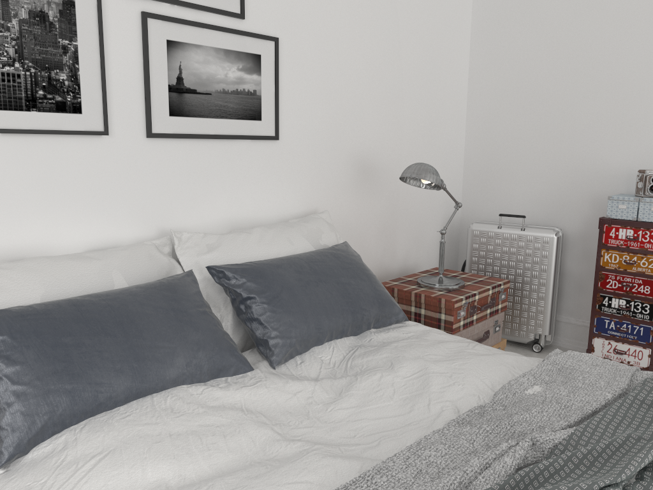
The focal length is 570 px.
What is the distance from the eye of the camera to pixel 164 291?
1.91m

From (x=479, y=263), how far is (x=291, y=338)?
2.14 metres

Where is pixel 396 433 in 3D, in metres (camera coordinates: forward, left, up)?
(1.66, -0.21, -0.55)

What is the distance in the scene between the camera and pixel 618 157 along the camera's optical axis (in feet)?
11.5

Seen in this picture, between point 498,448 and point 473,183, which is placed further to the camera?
point 473,183

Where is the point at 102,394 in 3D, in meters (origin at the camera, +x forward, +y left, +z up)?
(1.56, 0.62, -0.41)

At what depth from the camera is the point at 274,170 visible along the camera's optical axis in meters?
2.84

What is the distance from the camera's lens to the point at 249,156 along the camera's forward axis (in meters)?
2.71

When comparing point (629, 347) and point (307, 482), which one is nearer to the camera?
point (307, 482)

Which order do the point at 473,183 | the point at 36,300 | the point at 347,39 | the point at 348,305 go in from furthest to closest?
1. the point at 473,183
2. the point at 347,39
3. the point at 348,305
4. the point at 36,300

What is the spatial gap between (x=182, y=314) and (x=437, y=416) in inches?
34.4

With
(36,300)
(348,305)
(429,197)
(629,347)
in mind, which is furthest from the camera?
(429,197)

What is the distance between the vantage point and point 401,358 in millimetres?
2062

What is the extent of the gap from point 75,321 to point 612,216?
294cm

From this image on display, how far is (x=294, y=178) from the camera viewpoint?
2.95 metres

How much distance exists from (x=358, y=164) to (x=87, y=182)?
1.61 m

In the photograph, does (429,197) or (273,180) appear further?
(429,197)

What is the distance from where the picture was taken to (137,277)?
203 centimetres

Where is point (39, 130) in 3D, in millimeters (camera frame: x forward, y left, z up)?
(1989, 1008, 403)

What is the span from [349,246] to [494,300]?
1058 millimetres

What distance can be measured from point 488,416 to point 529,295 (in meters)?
2.24

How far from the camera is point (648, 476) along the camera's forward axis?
4.63ft

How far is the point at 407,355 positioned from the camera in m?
2.09
